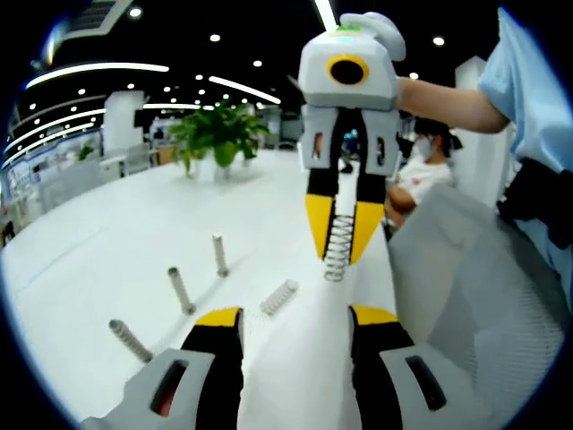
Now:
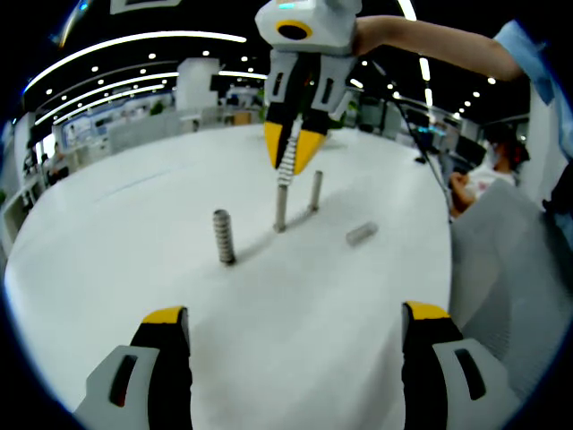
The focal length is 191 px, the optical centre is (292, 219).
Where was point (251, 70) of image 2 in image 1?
[174, 100]
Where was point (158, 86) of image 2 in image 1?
[88, 124]
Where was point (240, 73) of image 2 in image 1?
[163, 104]
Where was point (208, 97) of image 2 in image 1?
[133, 134]
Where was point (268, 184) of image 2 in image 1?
[176, 246]
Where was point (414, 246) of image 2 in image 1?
[346, 291]
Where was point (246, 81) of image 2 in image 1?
[170, 113]
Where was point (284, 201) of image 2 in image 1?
[179, 285]
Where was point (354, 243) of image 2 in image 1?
[272, 310]
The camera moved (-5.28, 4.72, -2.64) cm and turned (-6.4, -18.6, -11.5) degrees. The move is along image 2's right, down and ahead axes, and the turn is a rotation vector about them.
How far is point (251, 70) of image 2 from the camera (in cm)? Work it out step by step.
Match in image 1: (174, 100)
Lens distortion: too large to triangulate
Depth ≈ 435.9 cm
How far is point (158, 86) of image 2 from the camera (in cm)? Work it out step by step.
Match in image 1: (88, 124)
Lens distortion: too large to triangulate
Depth ≈ 328.2 cm
